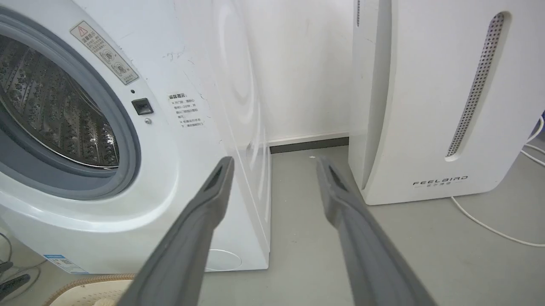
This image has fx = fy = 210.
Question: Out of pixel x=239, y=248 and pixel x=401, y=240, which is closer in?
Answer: Pixel x=239, y=248.

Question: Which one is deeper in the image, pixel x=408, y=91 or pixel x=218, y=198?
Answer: Pixel x=408, y=91.

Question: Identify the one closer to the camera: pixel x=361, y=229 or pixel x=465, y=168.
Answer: Pixel x=361, y=229.

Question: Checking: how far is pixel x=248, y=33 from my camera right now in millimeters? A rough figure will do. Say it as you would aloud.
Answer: Six hundred seventy-seven millimetres.

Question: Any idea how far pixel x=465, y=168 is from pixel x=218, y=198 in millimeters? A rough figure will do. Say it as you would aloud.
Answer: Six hundred eighty-one millimetres.

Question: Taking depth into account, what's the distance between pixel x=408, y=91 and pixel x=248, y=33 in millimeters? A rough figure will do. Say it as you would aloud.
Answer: Five hundred thirteen millimetres.

